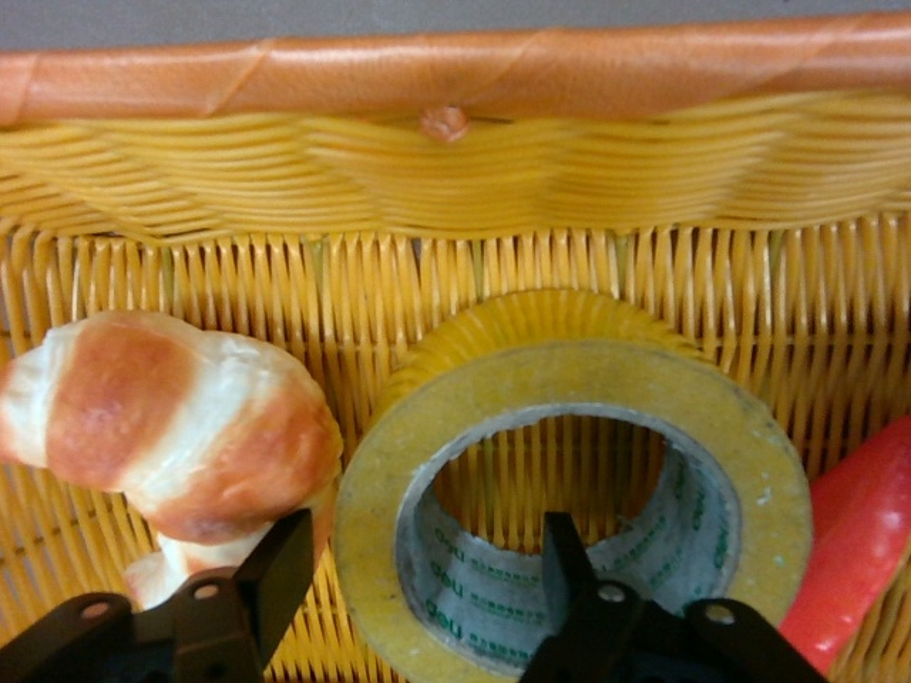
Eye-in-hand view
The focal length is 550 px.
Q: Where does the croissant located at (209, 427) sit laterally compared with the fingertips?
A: left 49 millimetres
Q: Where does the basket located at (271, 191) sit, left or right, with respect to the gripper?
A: left
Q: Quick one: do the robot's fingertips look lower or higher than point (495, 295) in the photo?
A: lower
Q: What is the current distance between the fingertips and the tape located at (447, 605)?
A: ~17 millimetres
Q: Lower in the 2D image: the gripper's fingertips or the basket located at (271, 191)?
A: the gripper's fingertips
